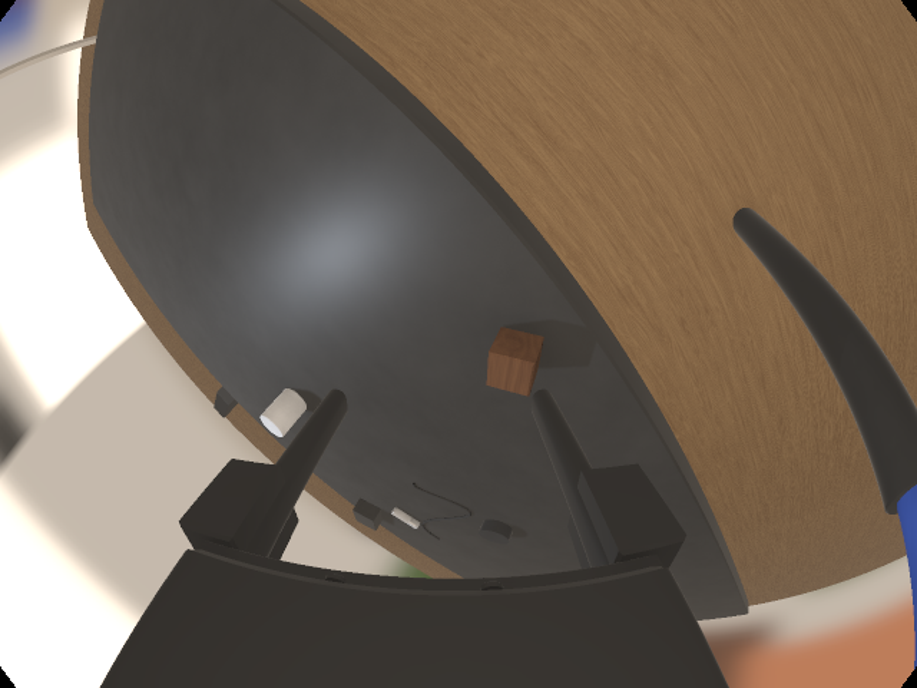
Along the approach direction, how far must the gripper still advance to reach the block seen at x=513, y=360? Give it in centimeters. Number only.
3.3

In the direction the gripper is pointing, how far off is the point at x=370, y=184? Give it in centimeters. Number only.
6.1

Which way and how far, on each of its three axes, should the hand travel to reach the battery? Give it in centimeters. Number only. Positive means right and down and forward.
[-7.5, 34.7, 25.6]

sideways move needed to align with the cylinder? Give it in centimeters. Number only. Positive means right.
-20.3

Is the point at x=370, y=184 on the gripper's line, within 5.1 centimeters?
no

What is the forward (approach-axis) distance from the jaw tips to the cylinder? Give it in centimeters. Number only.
18.9

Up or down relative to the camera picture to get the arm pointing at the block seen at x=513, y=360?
up

